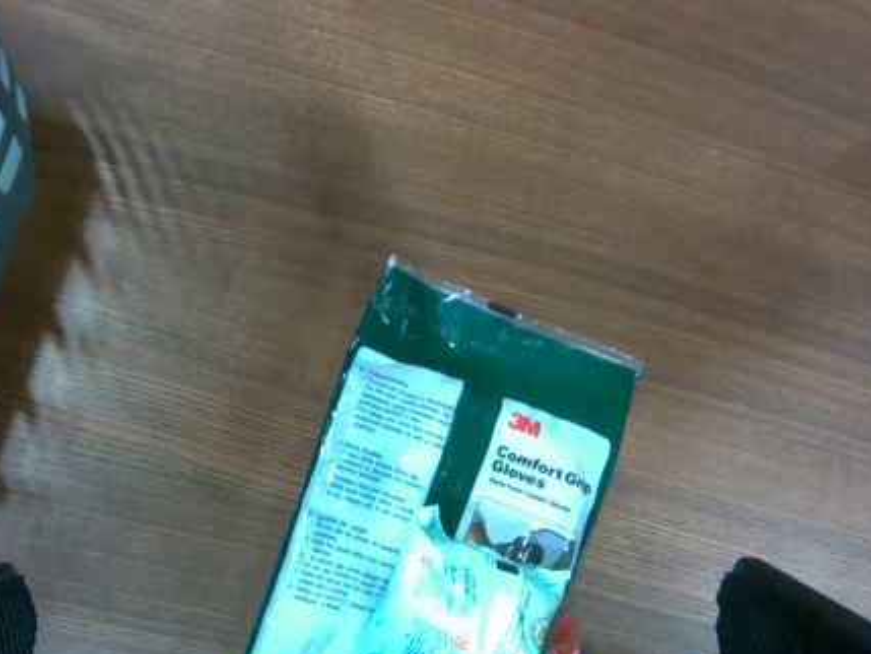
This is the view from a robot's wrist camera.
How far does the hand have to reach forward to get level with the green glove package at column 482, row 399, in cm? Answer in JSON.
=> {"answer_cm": 19.6}
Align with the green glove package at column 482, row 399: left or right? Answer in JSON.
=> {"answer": "right"}
